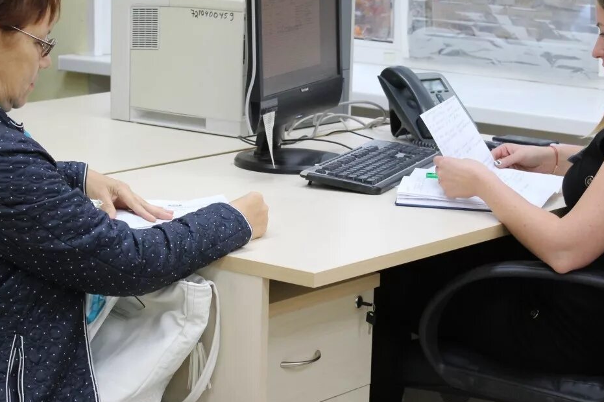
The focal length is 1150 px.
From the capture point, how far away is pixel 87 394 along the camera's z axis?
4.96ft

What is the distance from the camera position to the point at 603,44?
6.52ft

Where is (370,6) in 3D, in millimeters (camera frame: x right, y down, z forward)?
(223, -631, 3731)

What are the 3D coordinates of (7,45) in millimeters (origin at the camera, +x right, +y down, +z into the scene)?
(-382, -202, 1488)

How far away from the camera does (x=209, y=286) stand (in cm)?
163

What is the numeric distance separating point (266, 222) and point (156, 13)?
3.57 feet

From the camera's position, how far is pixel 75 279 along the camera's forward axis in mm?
1467

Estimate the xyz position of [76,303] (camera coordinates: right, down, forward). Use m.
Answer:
(-0.30, 0.14, 1.52)

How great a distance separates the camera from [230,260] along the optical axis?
1644 millimetres

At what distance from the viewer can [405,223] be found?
74.9 inches

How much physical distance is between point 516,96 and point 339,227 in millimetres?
1523

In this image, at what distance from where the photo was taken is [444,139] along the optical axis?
2.11m

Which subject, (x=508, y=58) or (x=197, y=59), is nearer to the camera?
(x=197, y=59)

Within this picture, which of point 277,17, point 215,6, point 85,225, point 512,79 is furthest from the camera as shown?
point 512,79

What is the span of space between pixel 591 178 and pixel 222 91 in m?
1.03

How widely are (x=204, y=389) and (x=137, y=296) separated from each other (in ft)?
0.58

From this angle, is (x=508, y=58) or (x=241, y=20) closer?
(x=241, y=20)

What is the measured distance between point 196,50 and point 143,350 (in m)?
1.16

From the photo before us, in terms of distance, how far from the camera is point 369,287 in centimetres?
185

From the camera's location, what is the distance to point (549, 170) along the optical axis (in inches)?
93.1

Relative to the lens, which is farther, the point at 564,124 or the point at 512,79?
the point at 512,79

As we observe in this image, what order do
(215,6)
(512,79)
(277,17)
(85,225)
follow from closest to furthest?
(85,225), (277,17), (215,6), (512,79)

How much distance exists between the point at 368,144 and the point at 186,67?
0.50m
